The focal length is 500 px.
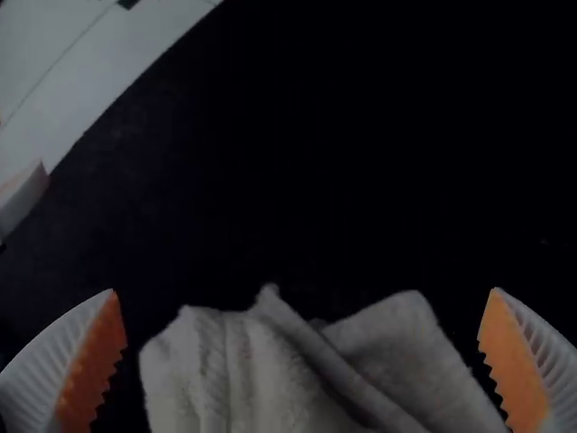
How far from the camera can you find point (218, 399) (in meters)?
0.186

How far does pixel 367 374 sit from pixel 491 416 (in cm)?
6.1

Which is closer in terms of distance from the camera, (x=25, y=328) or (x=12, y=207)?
(x=12, y=207)

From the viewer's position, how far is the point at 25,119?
474mm

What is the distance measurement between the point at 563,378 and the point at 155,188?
28.1 cm

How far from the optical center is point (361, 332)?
20.9cm

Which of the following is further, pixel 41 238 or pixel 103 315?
pixel 41 238

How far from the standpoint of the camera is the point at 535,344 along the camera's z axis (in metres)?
0.096

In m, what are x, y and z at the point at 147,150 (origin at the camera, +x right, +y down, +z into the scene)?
(-0.104, -0.053, 0.336)

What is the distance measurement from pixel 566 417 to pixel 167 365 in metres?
0.181

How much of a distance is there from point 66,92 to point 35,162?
314 mm

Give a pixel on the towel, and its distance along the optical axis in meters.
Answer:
(261, 371), 0.185 meters

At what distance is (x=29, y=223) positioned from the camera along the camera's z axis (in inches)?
14.47

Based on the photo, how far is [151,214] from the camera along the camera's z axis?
0.310m

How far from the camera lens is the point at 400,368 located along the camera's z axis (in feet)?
0.669

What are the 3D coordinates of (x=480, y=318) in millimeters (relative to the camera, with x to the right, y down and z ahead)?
(85, 43, 210)

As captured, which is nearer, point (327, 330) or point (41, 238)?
point (327, 330)

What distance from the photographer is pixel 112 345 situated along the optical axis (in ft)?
0.372
